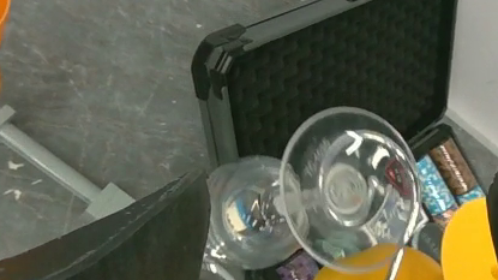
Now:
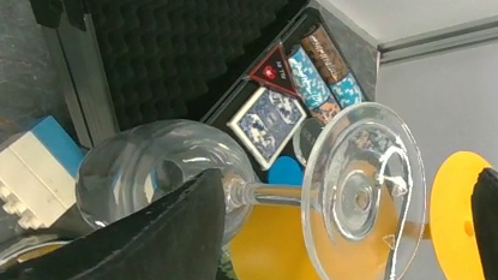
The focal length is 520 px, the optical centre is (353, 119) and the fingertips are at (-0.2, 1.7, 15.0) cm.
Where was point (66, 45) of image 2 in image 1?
[212, 115]
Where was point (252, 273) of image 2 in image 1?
out of view
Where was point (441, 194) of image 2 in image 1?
[458, 233]
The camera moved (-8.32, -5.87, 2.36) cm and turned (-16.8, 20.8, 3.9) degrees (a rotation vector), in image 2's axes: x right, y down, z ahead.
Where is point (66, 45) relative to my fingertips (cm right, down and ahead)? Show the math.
In image 1: (212, 115)
Lens distortion: small
Without the rotation = (212, 115) rotated by (16.8, -20.8, -3.9) degrees = (-46, -41)
Parallax in x = -46 − 66 = -112 px
Pixels from centre = -46 − 353 = -399 px
Depth = (focal length × move right − pixels from centre × move ahead) ÷ parallax = (520 × (-8.32) − (-399) × 2.36) ÷ (-112) = (-4326.4 − (-941.64)) ÷ (-112) = -3384.76 ÷ (-112) = 30.2 cm
Right of the camera ≈ -16.8 cm
Down from the camera ≈ -4.4 cm
From the fingertips = (right, down, depth) − fingertips = (-16.8, -4.4, 30.2) − (-0.2, 1.7, 15.0) = (-16.6, -6.1, 15.2) cm
Between the fingers? no
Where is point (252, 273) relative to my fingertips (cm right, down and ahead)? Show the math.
In image 1: out of view, so can't triangulate
Depth ≈ 33.0 cm
Right of the camera = (x − centre x) × depth ÷ focal length = (252 − 353) × 33.0 ÷ 520 = -6.4 cm
Down from the camera = (y − centre y) × depth ÷ focal length = (273 − 119) × 33.0 ÷ 520 = 9.8 cm
From the fingertips = (right, down, depth) − fingertips = (-6.4, 9.8, 33.0) − (-0.2, 1.7, 15.0) = (-6.2, 8.1, 18.0) cm
Between the fingers? no
